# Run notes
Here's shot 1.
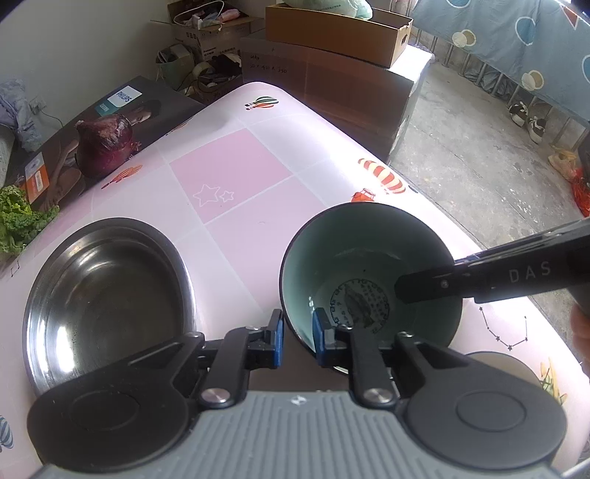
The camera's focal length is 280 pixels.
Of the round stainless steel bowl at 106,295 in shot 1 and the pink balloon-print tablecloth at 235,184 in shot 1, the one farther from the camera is the pink balloon-print tablecloth.
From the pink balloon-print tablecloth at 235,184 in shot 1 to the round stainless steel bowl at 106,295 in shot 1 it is 161 mm.
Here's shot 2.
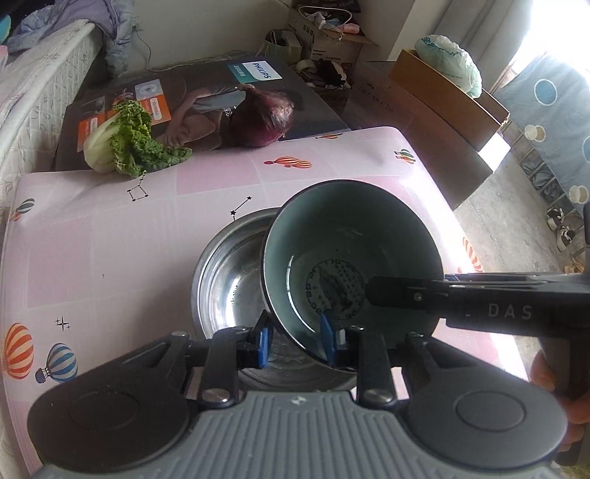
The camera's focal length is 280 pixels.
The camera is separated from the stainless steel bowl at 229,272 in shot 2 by 237 mm.
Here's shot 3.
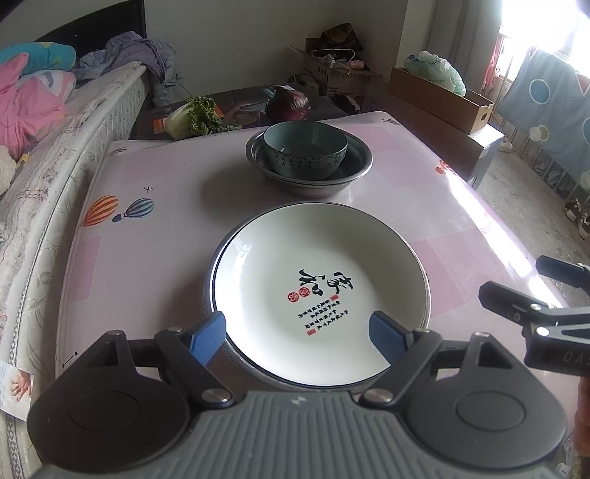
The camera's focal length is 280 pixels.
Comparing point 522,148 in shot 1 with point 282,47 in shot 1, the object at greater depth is point 522,148 in shot 1.
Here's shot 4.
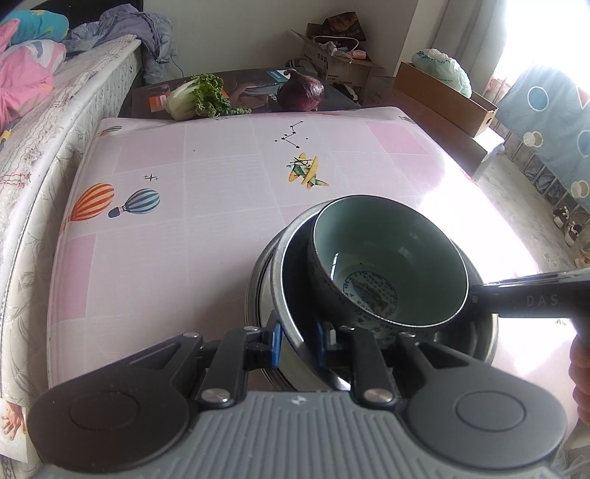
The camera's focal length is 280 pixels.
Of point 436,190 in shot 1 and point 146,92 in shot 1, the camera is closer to point 146,92 in shot 1.
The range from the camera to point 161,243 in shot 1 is 177 mm.
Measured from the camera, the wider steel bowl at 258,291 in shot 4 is 184 mm away.
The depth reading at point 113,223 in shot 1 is 185 mm.
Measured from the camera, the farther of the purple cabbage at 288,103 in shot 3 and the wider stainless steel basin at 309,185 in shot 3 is the purple cabbage.
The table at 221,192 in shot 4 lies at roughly 302 mm from the camera.
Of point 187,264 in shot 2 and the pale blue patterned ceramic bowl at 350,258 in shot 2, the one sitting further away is point 187,264 in shot 2.
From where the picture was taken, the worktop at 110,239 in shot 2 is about 249 mm away.
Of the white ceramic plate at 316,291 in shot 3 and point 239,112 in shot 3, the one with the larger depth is point 239,112 in shot 3.
